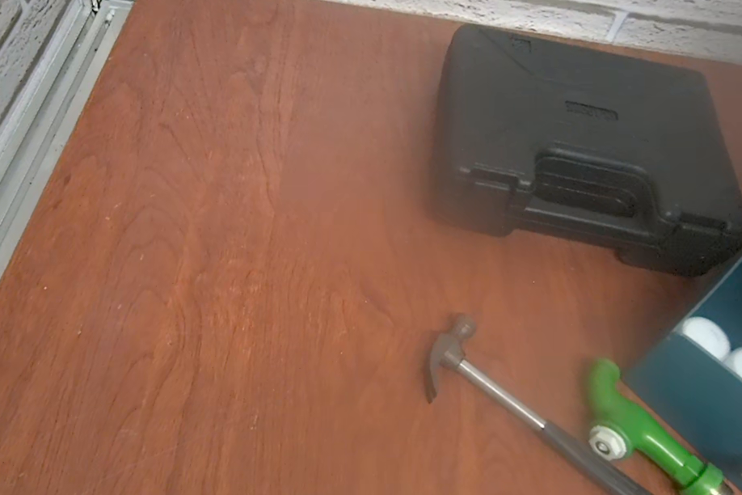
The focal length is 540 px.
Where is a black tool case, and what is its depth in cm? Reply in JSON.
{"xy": [579, 137], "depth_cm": 43.1}
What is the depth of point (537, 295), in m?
0.426
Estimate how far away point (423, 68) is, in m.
0.561
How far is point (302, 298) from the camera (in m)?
0.411
